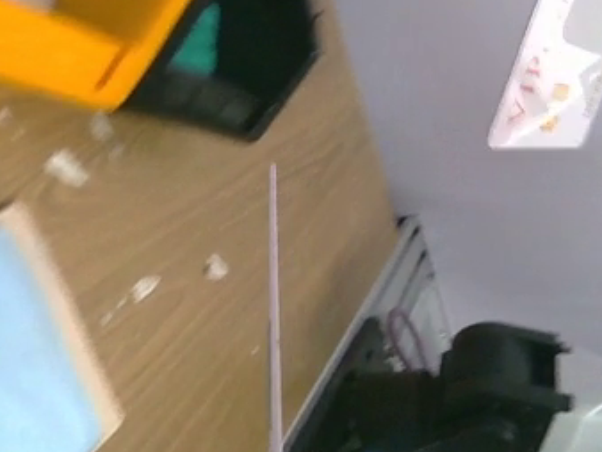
Q: How far does the camera sit from the spot at x=576, y=420? Tell me briefly.
A: Somewhere near 16.7 inches.
Q: How far does the camera sit from the spot at x=305, y=95? Tell me briefly.
A: Somewhere near 22.2 inches.
Q: How far does the camera sit from the spot at x=235, y=451? Tell me briefly.
A: Somewhere near 15.2 inches.
Q: How far does the camera sit from the spot at x=529, y=219? Tell me briefly.
A: Somewhere near 28.5 inches.
Q: How far does the camera sit from the spot at x=34, y=298? Tell me briefly.
A: Somewhere near 10.7 inches.
Q: How far does the camera sit from the spot at x=48, y=180? Tell me briefly.
A: Somewhere near 11.6 inches.
Q: What's the range from the camera to the spot at x=162, y=100? Tell me briefly.
A: Estimated at 12.7 inches.
